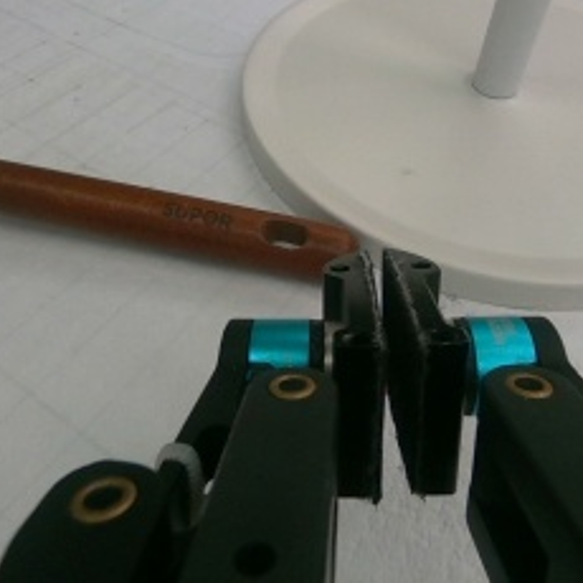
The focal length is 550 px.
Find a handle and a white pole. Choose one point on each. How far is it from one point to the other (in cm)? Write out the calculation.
Handle: pixel (277, 242), depth ≈ 16.5 cm
White pole: pixel (510, 21), depth ≈ 19.8 cm
Difference across the image ≈ 11.6 cm
Depth difference = 19.8 − 16.5 = 3.3 cm
Distance = √(difference across the image² + depth difference²) = √(11.6² + 3.3²) = 12.1 cm
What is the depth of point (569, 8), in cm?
26.5
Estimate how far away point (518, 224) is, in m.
0.17
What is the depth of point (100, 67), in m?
0.24
